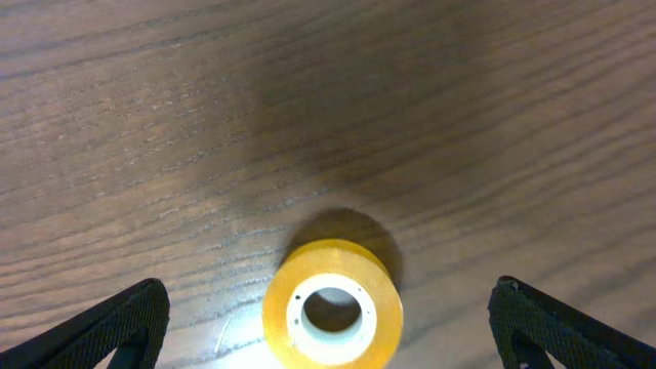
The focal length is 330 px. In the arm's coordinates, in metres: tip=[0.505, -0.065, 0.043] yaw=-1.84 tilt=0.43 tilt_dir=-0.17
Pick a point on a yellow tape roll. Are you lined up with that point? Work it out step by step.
Yellow tape roll: pixel (331, 264)
Spot straight below the gripper: (329, 273)
Gap right in the picture ≈ 0.001 m
Gap up in the picture ≈ 0.003 m
Picture right, in the arm's axes = (cos(yaw), sin(yaw)) = (cos(-1.84), sin(-1.84)) = (-0.266, -0.964)
Picture up, in the arm's axes = (-sin(yaw), cos(yaw)) = (0.964, -0.266)
Move = gap right * picture right + gap up * picture up = 0.001 * (-0.266, -0.964) + 0.003 * (0.964, -0.266) = (0.003, -0.002) m
Target = tip + move = (0.505, -0.065) + (0.003, -0.002) = (0.508, -0.067) m
Distance to move = sqrt(0.003^2 + (-0.002)^2) = 0.004 m
Lined up (within 0.02 m)? 0.004 < 0.02, so yes
